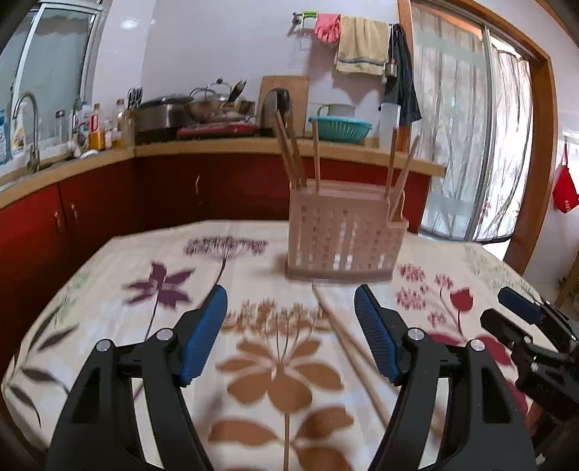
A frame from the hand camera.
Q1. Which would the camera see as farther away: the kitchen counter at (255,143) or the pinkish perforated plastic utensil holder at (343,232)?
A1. The kitchen counter

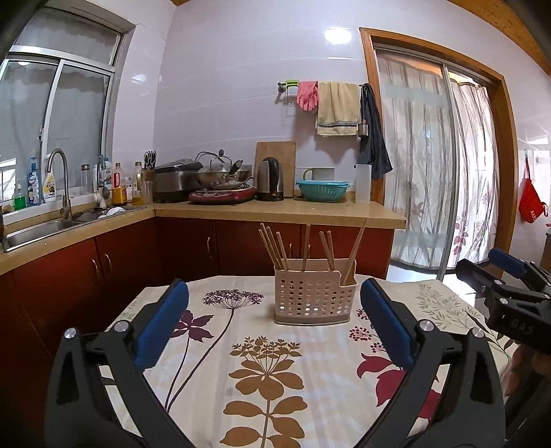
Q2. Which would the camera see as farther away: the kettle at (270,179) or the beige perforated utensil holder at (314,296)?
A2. The kettle

